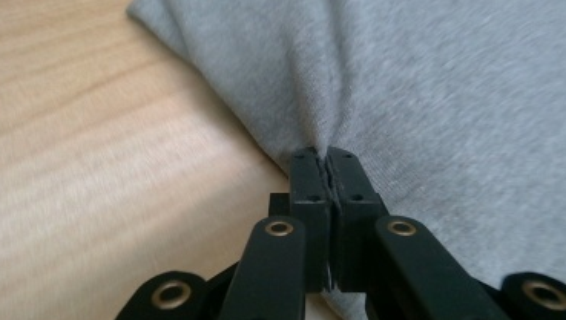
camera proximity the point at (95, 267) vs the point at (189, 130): point at (95, 267)
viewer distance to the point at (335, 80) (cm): 12.2
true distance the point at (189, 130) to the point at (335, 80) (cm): 5.7
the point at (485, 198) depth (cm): 12.7
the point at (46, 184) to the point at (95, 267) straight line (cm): 3.1
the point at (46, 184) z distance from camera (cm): 10.5
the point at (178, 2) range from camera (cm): 11.8
